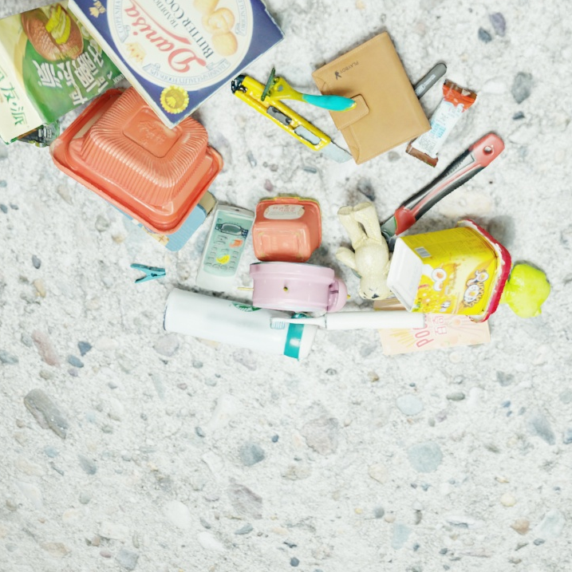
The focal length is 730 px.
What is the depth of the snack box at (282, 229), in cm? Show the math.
Edges: (251, 229), (321, 229)
True size across the view ≈ 9.6 cm
Size in pixels = 321 − 251 = 70 px
Distance from the camera = focal length × true size ÷ size in pixels = 730 × 9.6 ÷ 70 = 100.1 cm
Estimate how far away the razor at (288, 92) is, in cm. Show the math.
Edges: (269, 74), (353, 107)
True size across the view ≈ 11.1 cm
Size in pixels = √((353 − 269)² + (107 − 74)²) = 90 px
Distance from the camera = focal length × true size ÷ size in pixels = 730 × 11.1 ÷ 90 = 90.0 cm
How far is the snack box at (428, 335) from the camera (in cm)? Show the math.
Edges: (379, 336), (488, 323)
True size across the view ≈ 15.8 cm
Size in pixels = √((488 − 379)² + (336 − 323)²) = 110 px
Distance from the camera = focal length × true size ÷ size in pixels = 730 × 15.8 ÷ 110 = 104.9 cm
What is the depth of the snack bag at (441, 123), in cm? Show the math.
Edges: (462, 87), (420, 160)
True size across the view ≈ 10.6 cm
Size in pixels = √((462 − 420)² + (160 − 87)²) = 84 px
Distance from the camera = focal length × true size ÷ size in pixels = 730 × 10.6 ÷ 84 = 92.1 cm
